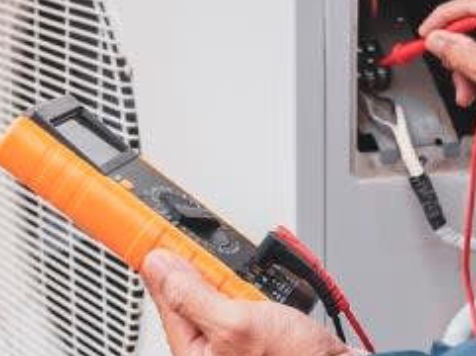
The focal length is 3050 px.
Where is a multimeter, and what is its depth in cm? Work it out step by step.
Position in the image: (135, 202)
Endpoints: (12, 127), (309, 309)
Size in pixels = sqrt((309 - 12)**2 + (309 - 127)**2) = 348 px
Real size ~ 18.0 cm
Depth = focal length * real size / size in pixels = 3050 * 18.0 / 348 = 157.8 cm
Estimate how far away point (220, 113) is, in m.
1.690
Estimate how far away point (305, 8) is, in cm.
159.8
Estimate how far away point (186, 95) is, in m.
1.727
